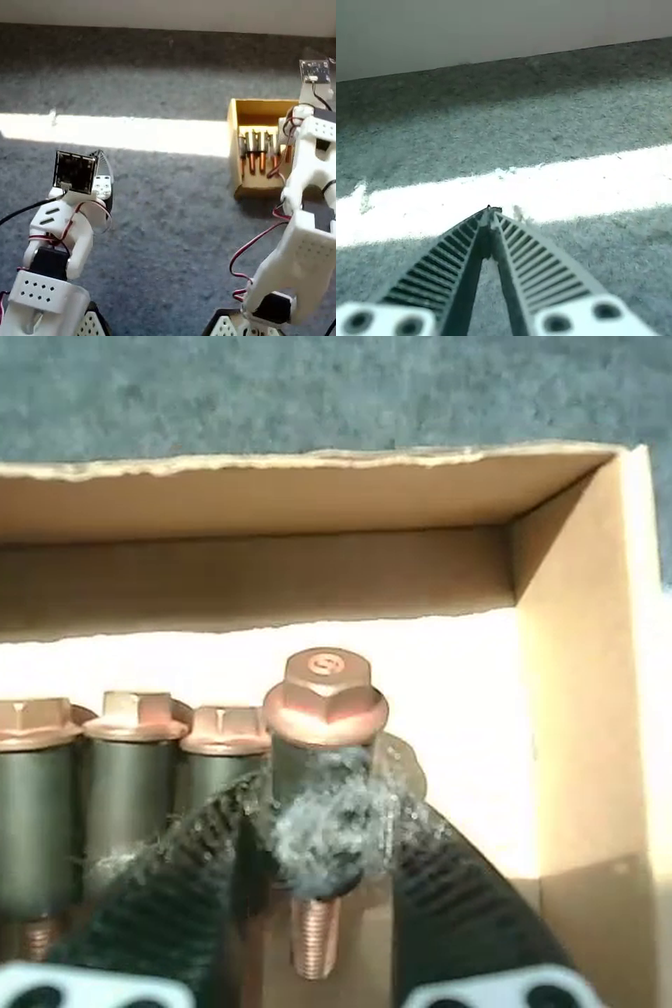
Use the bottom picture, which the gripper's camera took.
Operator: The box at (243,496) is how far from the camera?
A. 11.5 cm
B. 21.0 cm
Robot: A. 11.5 cm
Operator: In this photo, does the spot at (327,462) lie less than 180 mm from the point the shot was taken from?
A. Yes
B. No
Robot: A. Yes
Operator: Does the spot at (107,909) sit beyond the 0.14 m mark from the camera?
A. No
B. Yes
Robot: A. No
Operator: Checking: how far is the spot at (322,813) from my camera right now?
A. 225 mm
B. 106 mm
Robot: B. 106 mm
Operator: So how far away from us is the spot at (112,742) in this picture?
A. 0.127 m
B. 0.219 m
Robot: A. 0.127 m
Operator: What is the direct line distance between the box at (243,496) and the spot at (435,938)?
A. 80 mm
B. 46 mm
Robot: A. 80 mm
